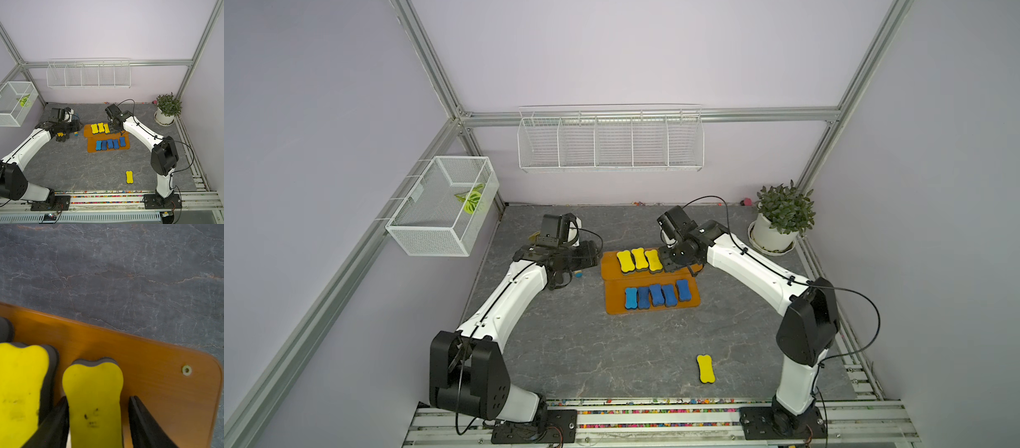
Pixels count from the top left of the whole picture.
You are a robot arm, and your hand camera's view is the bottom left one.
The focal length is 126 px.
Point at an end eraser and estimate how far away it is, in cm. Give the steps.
Pixel: (94, 398)
Edges: (68, 402), (119, 402)
Size in the image = 119 − 68 = 51 px
True size ≈ 3.2 cm
Distance = focal length × true size ÷ size in the image = 126 × 3.2 ÷ 51 = 7.9 cm
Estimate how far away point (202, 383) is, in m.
0.10
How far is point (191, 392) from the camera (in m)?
0.10
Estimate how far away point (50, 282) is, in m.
0.24
